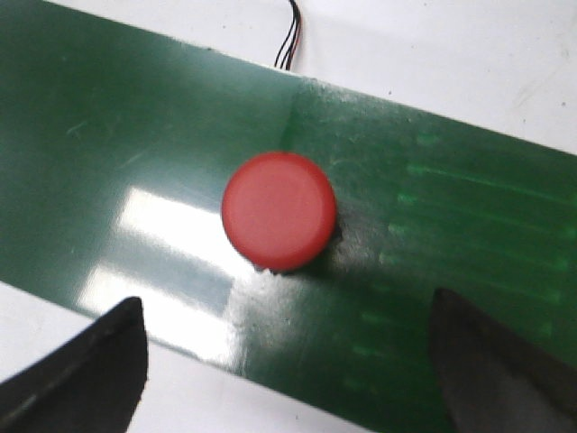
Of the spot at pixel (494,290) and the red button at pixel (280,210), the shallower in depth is the red button at pixel (280,210).
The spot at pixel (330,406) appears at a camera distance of 20.2 centimetres.
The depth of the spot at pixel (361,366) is 20.3 centimetres.
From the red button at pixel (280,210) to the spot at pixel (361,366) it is 9.9 centimetres.
